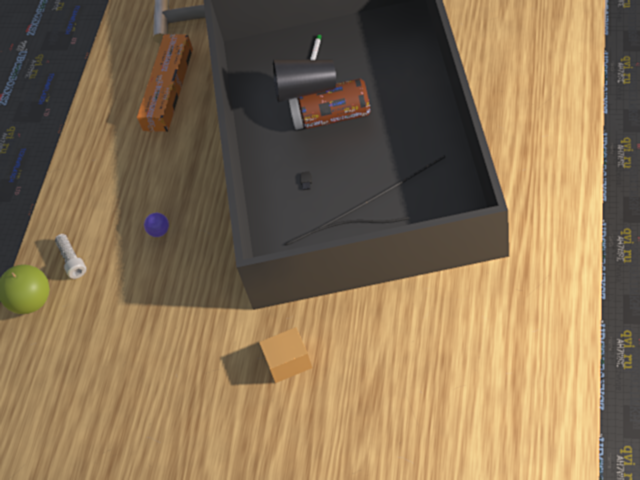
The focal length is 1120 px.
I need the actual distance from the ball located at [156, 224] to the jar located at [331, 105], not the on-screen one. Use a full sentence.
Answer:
Going straight from the ball located at [156, 224] to the jar located at [331, 105] covers 0.35 meters.
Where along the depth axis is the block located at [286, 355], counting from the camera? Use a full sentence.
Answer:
The camera sees the block located at [286, 355] at a depth of 1.61 meters.
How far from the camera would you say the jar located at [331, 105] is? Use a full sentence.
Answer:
The estimated depth of the jar located at [331, 105] from the camera is 1.85 meters.
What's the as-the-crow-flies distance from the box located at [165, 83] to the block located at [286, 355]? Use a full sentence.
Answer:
The Euclidean distance from the box located at [165, 83] to the block located at [286, 355] measures 0.61 meters.
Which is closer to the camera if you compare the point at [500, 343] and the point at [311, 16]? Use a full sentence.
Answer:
In the depth comparison of the point at [500, 343] and the point at [311, 16], the closer one is the point at [500, 343].
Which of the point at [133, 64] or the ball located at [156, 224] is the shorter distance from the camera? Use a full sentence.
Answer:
Between the ball located at [156, 224] and the point at [133, 64], the nearer to the camera turns out to be the ball located at [156, 224].
